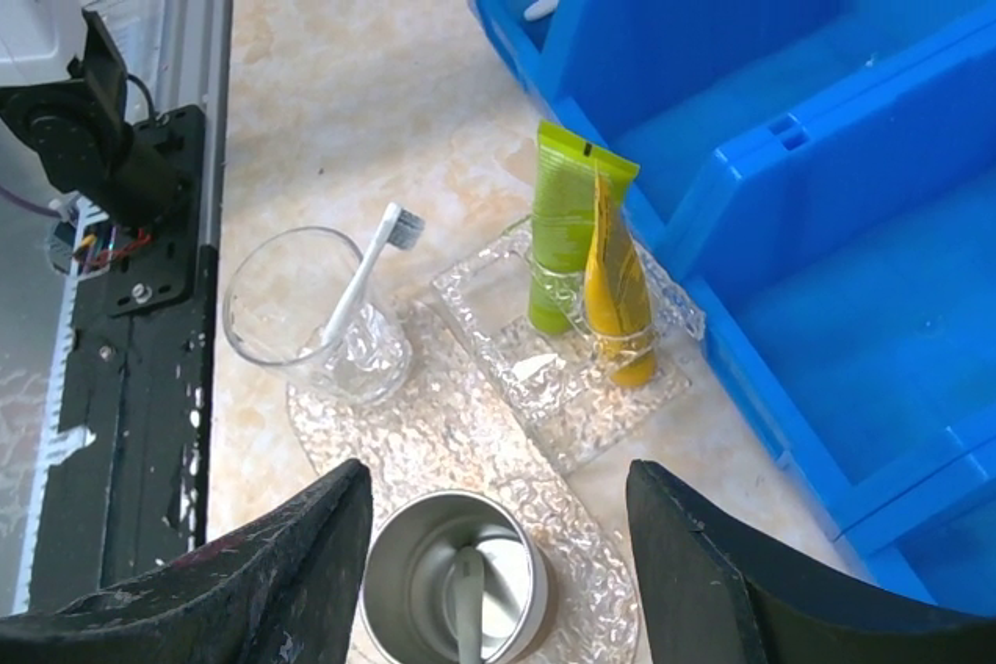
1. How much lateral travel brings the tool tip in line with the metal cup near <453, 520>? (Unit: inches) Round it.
1 inch to the left.
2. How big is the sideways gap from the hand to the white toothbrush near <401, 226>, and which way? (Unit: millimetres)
45 millimetres to the left.
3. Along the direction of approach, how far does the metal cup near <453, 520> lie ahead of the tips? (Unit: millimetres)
75 millimetres.
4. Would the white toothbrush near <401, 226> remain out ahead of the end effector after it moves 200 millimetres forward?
Nope.
